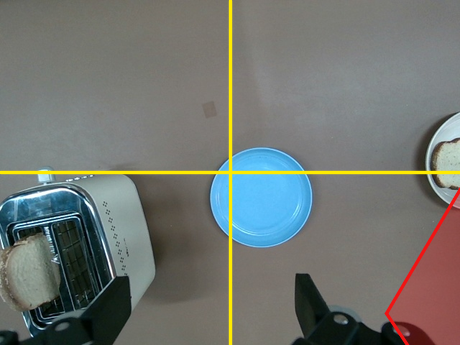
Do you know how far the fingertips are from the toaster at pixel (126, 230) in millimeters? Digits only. 356
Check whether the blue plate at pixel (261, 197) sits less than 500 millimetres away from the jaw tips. yes
